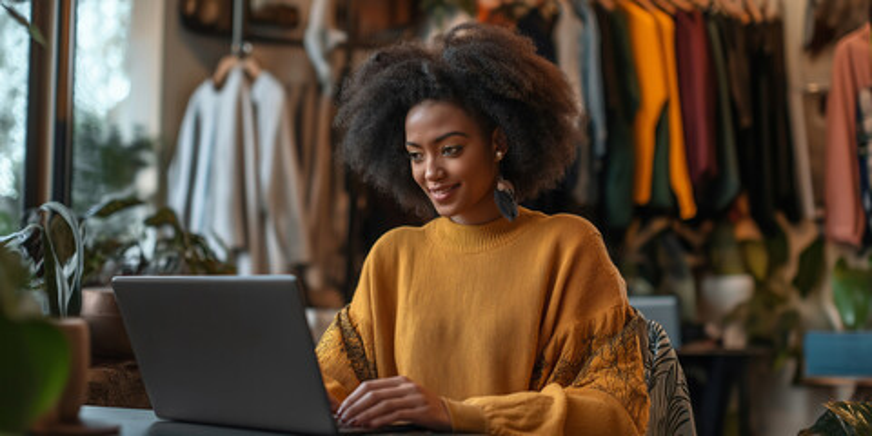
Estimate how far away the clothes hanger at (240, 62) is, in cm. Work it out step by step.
Opposite edges: (211, 82), (254, 49)
True span ≈ 18.3 cm
Apparent span = √((254 − 211)² + (82 − 49)²) = 54 px
Focal length ≈ 1060 px
Depth = focal length × true span ÷ apparent span = 1060 × 18.3 ÷ 54 = 359.2 cm
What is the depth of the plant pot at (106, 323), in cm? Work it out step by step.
Opposite edges: (94, 287), (113, 359)
True span ≈ 12.4 cm
Apparent span = √((113 − 94)² + (359 − 287)²) = 74 px
Depth = focal length × true span ÷ apparent span = 1060 × 12.4 ÷ 74 = 177.6 cm
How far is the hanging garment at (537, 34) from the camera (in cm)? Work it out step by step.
Opposite edges: (536, 7), (556, 64)
True span ≈ 20.2 cm
Apparent span = √((556 − 536)² + (64 − 7)²) = 60 px
Depth = focal length × true span ÷ apparent span = 1060 × 20.2 ÷ 60 = 356.9 cm
